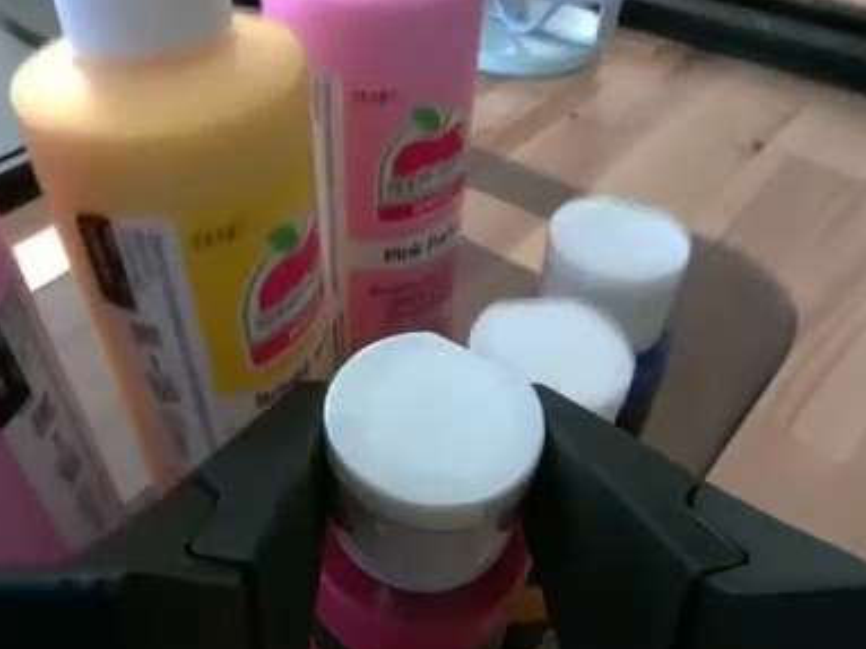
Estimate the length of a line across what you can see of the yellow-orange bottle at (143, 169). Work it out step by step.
Physical span ≈ 4.5 cm
Edge pixels: (50, 204), (310, 108)
Apparent span = √((310 − 50)² + (204 − 108)²) = 277 px
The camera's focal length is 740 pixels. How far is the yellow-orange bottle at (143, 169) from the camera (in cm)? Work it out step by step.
Distance from the camera = focal length × physical span ÷ apparent span = 740 × 4.5 ÷ 277 = 12.0 cm
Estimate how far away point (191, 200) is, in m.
0.11
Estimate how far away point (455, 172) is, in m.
0.17
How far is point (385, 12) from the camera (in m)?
0.14
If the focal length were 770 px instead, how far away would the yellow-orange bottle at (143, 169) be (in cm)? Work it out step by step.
Distance from the camera = focal length × physical span ÷ apparent span = 770 × 4.5 ÷ 277 = 12.5 cm
